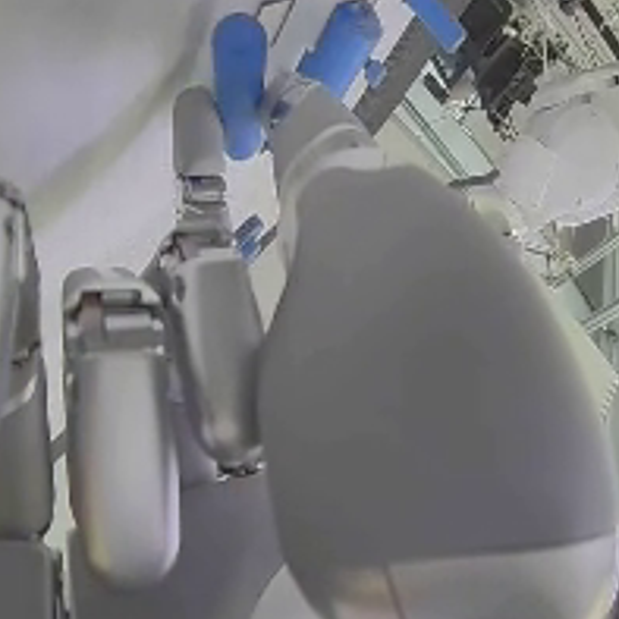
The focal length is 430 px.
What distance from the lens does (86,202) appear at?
0.411 ft

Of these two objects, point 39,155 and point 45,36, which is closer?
point 45,36

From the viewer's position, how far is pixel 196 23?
0.105 m

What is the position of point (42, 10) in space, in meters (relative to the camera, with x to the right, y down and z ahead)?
(-0.053, -0.046, 0.064)

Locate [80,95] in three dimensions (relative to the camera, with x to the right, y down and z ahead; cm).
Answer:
(-5.7, -4.1, 8.9)

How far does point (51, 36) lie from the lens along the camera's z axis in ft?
0.230

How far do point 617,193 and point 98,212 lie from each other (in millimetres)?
412

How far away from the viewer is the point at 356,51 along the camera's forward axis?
144 millimetres

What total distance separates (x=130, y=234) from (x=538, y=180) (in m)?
0.328

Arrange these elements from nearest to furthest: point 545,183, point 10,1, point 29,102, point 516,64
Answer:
point 10,1
point 29,102
point 545,183
point 516,64

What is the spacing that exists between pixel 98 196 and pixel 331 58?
90mm

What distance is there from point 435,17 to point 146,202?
0.623ft

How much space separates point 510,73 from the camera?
1501mm

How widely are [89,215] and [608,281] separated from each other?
2992mm

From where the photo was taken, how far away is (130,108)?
4.31 inches

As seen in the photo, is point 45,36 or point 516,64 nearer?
point 45,36

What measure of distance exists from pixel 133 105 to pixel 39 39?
0.042 metres

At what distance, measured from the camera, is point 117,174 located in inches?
5.07

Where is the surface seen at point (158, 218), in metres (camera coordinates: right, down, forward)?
(-0.069, -0.032, 0.182)

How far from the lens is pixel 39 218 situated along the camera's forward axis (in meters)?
0.110

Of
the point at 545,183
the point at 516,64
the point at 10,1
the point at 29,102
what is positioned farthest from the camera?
the point at 516,64

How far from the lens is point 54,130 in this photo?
0.296 feet

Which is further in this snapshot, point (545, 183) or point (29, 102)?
point (545, 183)
